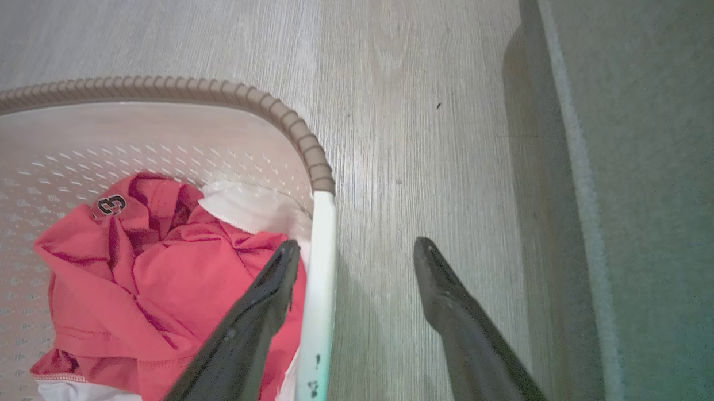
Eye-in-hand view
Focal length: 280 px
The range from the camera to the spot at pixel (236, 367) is 6.3cm.
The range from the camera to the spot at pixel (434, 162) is 25.5cm.
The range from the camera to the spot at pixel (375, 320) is 22.6cm.
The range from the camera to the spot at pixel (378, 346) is 22.0cm.
